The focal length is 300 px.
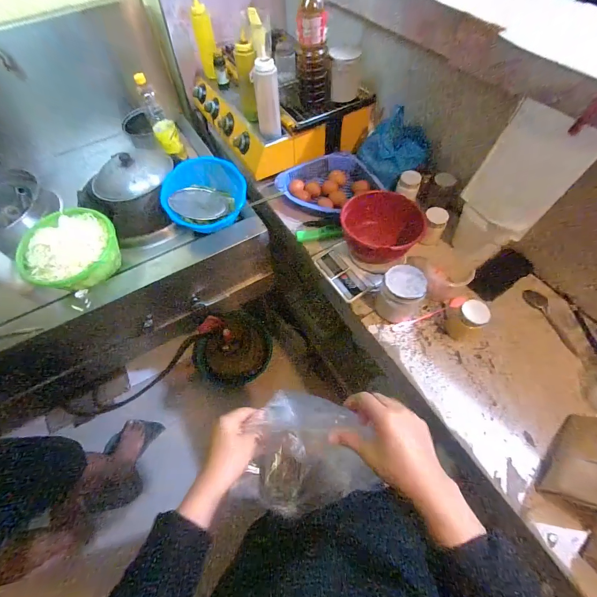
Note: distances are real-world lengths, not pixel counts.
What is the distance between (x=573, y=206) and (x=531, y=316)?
0.247 metres

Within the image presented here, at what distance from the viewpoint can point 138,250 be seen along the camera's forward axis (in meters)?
0.863

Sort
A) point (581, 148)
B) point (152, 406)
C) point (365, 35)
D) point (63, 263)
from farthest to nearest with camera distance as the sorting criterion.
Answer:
point (152, 406), point (365, 35), point (63, 263), point (581, 148)

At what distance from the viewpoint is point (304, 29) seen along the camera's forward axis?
2.242 feet

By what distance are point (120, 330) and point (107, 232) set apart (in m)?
0.591

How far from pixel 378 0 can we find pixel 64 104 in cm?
100.8

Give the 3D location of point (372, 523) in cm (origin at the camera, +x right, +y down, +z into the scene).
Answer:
(11.2, 34.2, 46.6)

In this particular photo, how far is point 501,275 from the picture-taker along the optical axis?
703 mm

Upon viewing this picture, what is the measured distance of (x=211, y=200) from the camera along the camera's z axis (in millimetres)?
883

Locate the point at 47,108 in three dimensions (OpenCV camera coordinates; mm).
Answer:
(-827, -625, 958)

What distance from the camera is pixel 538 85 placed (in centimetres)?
54.2

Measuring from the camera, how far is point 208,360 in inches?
51.85

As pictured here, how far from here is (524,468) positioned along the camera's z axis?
541 millimetres

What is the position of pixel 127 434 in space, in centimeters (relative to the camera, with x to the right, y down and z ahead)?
(-69.4, 54.8, 120.7)

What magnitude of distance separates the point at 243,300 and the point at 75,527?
0.953 metres

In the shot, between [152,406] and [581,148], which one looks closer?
[581,148]

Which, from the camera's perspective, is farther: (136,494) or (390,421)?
(136,494)

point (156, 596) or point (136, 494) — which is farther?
point (136, 494)

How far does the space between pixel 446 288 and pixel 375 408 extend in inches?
17.08

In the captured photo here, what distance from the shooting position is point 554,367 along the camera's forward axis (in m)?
0.642

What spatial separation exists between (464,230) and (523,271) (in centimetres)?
15.5

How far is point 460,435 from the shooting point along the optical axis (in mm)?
573

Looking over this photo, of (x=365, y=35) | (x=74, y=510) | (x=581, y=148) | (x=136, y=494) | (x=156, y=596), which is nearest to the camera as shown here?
(x=156, y=596)
